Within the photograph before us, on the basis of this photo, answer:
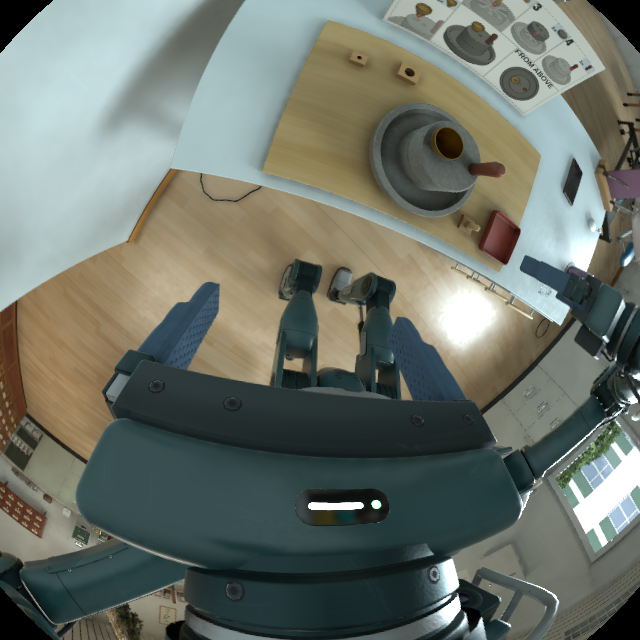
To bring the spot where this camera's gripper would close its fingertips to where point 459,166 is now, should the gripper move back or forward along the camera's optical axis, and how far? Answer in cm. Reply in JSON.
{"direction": "forward", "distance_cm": 15.6}

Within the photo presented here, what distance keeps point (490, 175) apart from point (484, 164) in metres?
0.020

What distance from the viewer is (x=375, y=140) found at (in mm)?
345

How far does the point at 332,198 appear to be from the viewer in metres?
0.442

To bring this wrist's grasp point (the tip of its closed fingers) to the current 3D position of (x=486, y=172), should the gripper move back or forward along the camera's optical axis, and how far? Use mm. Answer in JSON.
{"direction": "forward", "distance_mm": 120}

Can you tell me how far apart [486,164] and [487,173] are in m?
0.014

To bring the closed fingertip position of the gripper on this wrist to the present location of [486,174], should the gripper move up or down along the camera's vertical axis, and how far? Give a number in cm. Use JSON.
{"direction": "up", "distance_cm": 21.7}

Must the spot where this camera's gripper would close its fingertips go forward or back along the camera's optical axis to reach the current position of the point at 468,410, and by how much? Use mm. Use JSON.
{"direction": "back", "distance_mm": 81}

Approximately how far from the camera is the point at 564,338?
168.9cm

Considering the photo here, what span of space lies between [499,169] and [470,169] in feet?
0.212

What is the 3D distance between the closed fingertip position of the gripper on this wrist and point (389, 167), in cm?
38.1

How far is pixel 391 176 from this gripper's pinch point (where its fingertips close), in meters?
0.378

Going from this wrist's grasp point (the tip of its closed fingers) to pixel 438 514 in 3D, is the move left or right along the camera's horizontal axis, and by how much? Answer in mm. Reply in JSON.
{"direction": "right", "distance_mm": 32}

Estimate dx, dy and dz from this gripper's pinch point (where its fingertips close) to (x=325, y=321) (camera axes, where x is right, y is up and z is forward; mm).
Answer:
(38, -12, 1292)

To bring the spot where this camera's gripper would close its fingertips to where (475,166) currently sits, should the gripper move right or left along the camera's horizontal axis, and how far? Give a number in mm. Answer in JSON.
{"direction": "right", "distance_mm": 252}

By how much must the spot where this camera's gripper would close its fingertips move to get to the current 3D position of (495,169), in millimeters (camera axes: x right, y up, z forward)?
(258, 211, 99)

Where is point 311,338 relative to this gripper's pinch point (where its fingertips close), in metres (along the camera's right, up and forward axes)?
(-0.016, -0.054, 0.525)

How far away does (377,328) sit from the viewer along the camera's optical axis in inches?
29.13

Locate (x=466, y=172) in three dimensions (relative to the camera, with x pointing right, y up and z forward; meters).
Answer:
(0.240, 0.242, 0.313)

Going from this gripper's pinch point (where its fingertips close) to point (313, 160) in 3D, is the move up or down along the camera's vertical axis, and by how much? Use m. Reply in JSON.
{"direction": "up", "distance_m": 0.286}
